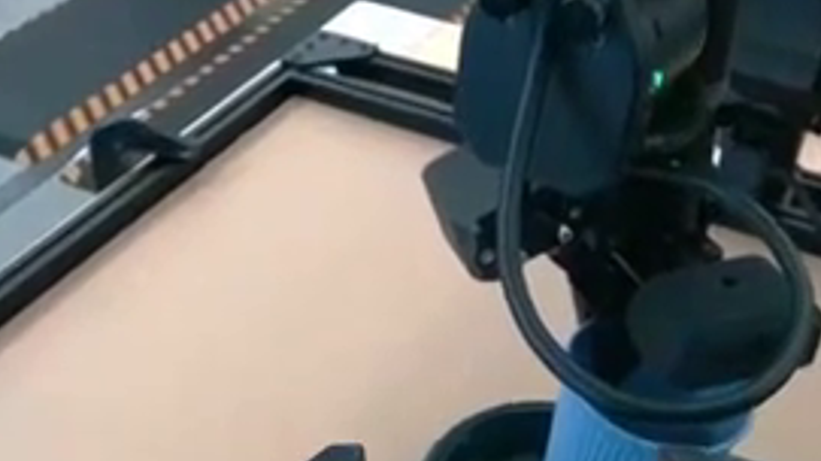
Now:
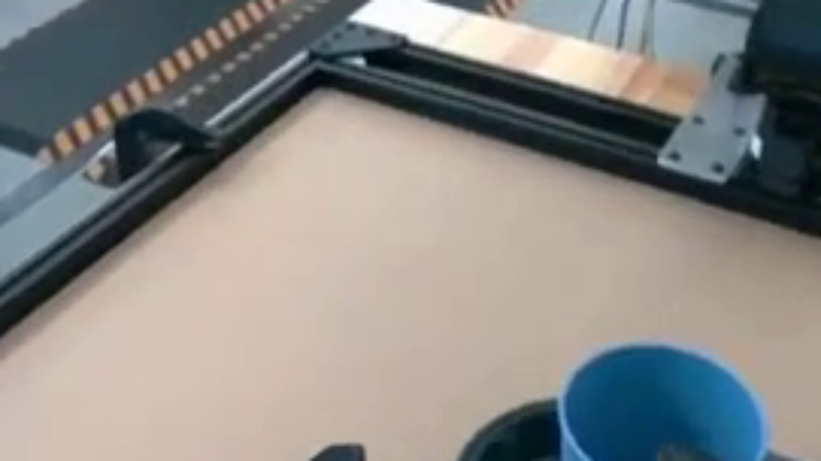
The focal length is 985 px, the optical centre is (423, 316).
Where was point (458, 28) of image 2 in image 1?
[431, 38]
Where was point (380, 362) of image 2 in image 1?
[350, 367]
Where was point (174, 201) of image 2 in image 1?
[148, 211]
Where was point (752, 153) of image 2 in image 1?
[712, 162]
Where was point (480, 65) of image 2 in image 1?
[450, 74]
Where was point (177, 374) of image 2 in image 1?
[152, 380]
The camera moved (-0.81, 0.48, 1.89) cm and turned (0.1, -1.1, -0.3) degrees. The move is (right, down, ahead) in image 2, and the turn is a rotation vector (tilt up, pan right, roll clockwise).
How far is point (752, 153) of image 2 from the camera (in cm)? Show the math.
Same point in image 1: (712, 162)
Lens distortion: small
Corrected for the turn = (712, 162) rotated by (-0.1, 1.1, 0.3) degrees = (733, 164)
Disparity in x = 733 − 752 = -19 px
Pixels from centre = 733 − 423 = 310 px
Depth = (focal length × move right − pixels from centre × move ahead) / disparity = (985 × (-0.81) − 310 × 1.89) / (-19) = (-797.85 − 585.9) / (-19) = -1383.75 / (-19) = 72.8 cm
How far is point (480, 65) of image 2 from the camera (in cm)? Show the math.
Same point in image 1: (450, 74)
Lens distortion: small
Corrected for the turn = (450, 74) rotated by (-0.1, 1.1, 0.3) degrees = (470, 76)
Disparity in y = 76 − 65 = 11 px
Pixels from centre = 76 − 316 = -240 px
Depth = (focal length × move down − pixels from centre × move ahead) / disparity = (985 × 0.48 − (-240) × 1.89) / 11 = (472.8 − (-453.6)) / 11 = 926.4 / 11 = 84.2 cm
